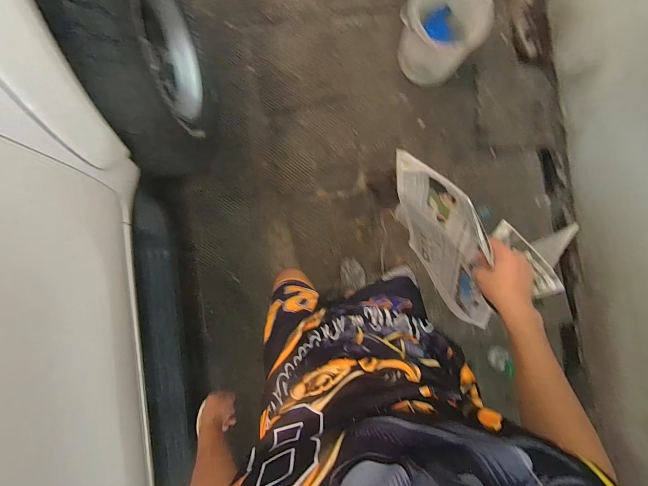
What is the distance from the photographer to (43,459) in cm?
59.5

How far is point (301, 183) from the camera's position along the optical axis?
1.461 metres

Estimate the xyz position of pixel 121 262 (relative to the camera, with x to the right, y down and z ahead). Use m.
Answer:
(-0.549, 0.052, 0.828)

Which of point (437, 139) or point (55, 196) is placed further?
point (437, 139)

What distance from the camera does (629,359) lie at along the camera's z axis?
3.652 feet

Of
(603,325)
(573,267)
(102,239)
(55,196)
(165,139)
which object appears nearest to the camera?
(55,196)

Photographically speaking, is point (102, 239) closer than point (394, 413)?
No

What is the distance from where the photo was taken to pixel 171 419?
3.104 feet

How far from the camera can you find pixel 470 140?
147.3cm

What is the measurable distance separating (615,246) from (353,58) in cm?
133.7

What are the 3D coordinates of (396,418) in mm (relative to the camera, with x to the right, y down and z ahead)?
(72, 173, 301)

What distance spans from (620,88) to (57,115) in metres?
1.662

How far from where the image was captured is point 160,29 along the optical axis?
3.651 feet

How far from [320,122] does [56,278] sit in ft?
3.797

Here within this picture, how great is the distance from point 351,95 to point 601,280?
1.301m

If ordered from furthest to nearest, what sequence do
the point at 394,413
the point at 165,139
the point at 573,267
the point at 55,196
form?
1. the point at 573,267
2. the point at 165,139
3. the point at 55,196
4. the point at 394,413

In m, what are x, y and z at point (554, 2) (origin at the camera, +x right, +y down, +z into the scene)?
(0.978, -1.022, 1.298)

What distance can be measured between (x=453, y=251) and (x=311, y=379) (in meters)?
0.372

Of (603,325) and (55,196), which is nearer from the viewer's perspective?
(55,196)

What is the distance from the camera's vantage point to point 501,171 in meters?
1.430

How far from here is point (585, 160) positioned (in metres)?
1.252

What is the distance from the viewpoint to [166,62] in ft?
3.871

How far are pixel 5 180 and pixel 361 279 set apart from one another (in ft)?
3.739
